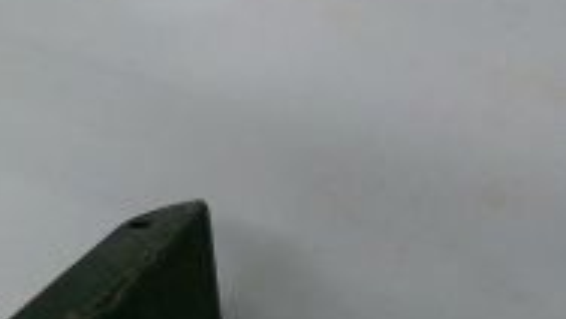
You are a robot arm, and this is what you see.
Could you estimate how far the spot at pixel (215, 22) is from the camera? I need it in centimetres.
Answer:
~14.1 cm
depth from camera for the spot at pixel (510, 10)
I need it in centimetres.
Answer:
~13.2 cm
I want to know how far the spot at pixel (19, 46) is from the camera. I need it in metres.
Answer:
~0.145 m
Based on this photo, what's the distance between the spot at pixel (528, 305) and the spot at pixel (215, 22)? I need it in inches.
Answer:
~3.3 in
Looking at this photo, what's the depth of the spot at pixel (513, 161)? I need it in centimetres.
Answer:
~11.3 cm
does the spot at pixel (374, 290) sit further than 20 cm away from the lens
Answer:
No
